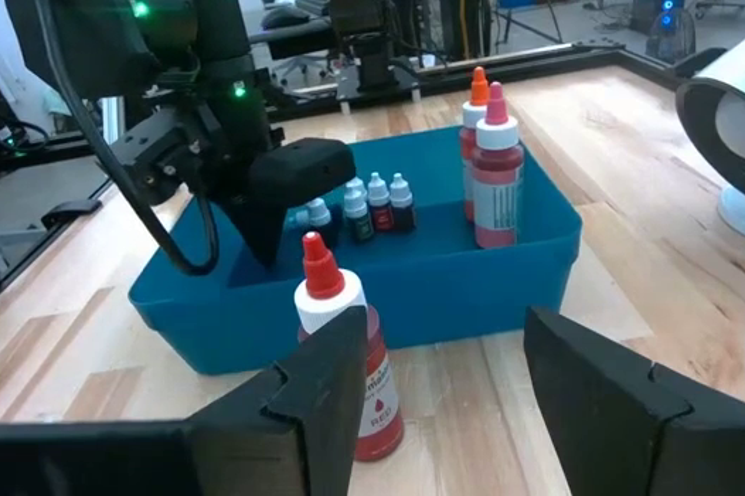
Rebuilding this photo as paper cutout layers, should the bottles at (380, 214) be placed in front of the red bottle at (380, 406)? no
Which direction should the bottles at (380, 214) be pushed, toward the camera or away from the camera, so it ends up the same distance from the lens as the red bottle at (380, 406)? toward the camera
